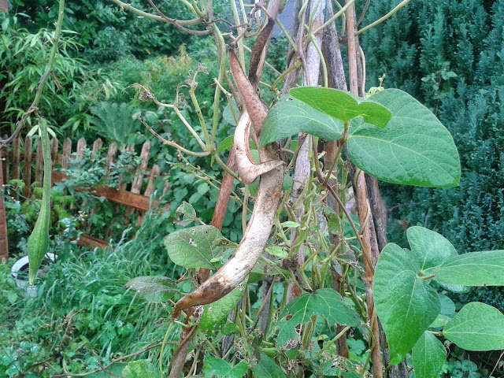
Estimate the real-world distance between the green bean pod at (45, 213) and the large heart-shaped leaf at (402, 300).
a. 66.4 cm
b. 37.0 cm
b
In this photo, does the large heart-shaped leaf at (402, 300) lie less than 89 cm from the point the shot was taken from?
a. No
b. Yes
b
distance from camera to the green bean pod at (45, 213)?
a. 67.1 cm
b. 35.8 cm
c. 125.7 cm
a
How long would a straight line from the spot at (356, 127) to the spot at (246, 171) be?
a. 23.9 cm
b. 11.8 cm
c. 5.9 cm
b
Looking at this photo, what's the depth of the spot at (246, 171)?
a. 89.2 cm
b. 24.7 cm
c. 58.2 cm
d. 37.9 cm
c
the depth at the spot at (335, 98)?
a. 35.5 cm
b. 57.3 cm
b
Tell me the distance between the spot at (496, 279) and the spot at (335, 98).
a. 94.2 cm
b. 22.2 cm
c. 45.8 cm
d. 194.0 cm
b
